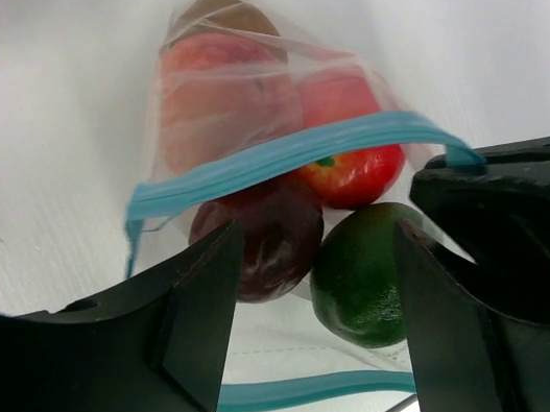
(1) After turning the image a quarter turn counterclockwise, would the green fruit @ (354, 275) sit below or above the teal zip strip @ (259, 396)?
Solution: above
(2) If both were identical tools, which would look larger to this wrist camera, the red fruit @ (280, 214) or the teal zip strip?
Solution: the red fruit
(3) From the camera's view, does putting your hand on the left side of the green fruit @ (354, 275) and pushing move the green fruit @ (354, 275) toward the teal zip strip?
Solution: no
(4) If you convert top-origin pixel y to y-up coordinates using y' = height - y, which has the smaller y', the teal zip strip or the green fruit @ (354, 275)?
Solution: the teal zip strip
